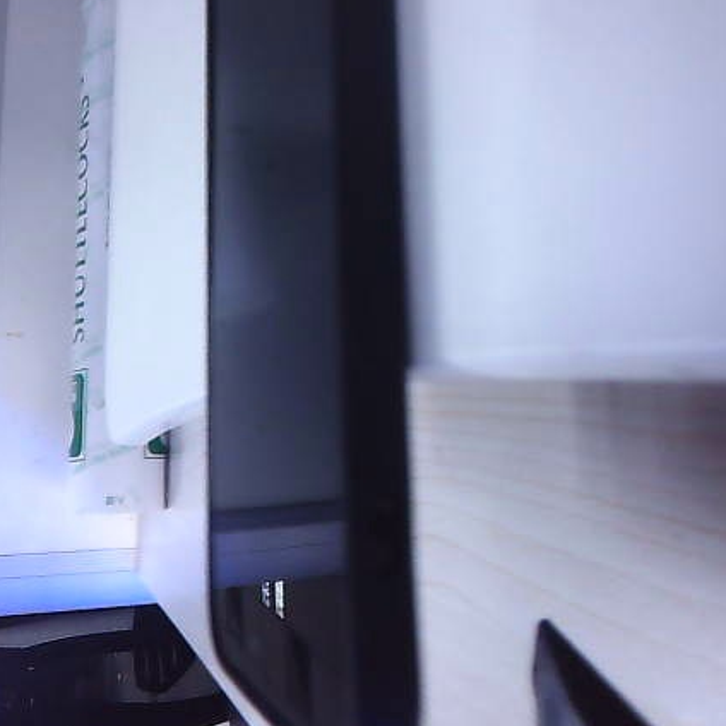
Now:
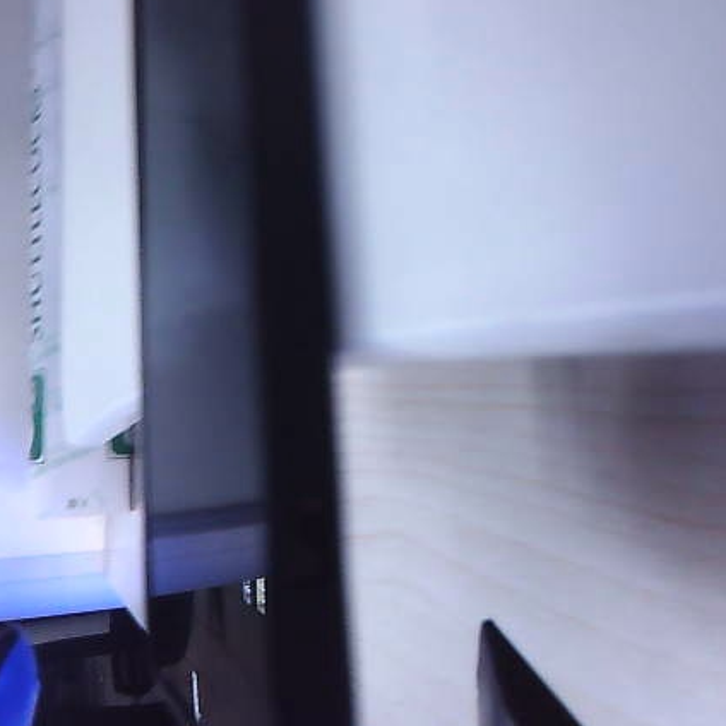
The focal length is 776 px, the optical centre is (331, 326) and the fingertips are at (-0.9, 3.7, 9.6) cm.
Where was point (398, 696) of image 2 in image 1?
[438, 693]
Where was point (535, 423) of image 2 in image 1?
[578, 438]
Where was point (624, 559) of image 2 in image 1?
[665, 567]
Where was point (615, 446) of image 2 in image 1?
[657, 460]
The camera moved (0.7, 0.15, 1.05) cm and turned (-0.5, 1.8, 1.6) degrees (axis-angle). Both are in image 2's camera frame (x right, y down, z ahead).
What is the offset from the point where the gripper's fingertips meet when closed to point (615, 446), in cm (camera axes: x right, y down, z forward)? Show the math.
Same point in image 1: (657, 460)
Lens distortion: small
Without the rotation = (657, 460) rotated by (0.5, -1.8, -1.6) degrees = (632, 443)
Shift in x = 632 − 615 = 17 px
Pixels from centre = 632 − 331 = 301 px
Depth = (focal length × move right − pixels from centre × move ahead) ÷ shift = (776 × 0.7 − 301 × 1.05) ÷ 17 = (543.2 − 316.05) ÷ 17 = 227.15 ÷ 17 = 13.4 cm
Right of the camera = (x − centre x) × depth ÷ focal length = (615 − 331) × 13.4 ÷ 776 = 4.9 cm
Down from the camera = (y − centre y) × depth ÷ focal length = (446 − 326) × 13.4 ÷ 776 = 2.1 cm
Offset = (right, down, depth) − fingertips = (4.9, 2.1, 13.4) − (-0.9, 3.7, 9.6) = (5.8, -1.6, 3.8) cm
Between the fingers? no
